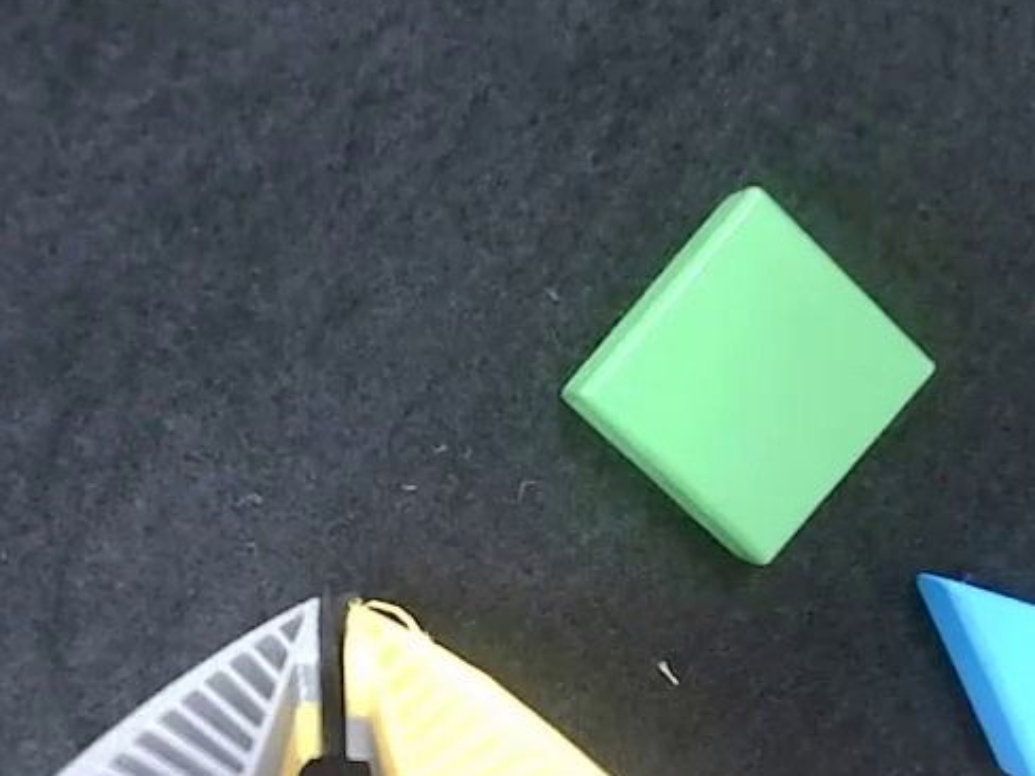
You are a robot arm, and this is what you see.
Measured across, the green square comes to 0.035 m.
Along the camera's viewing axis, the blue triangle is 0.134 m out.
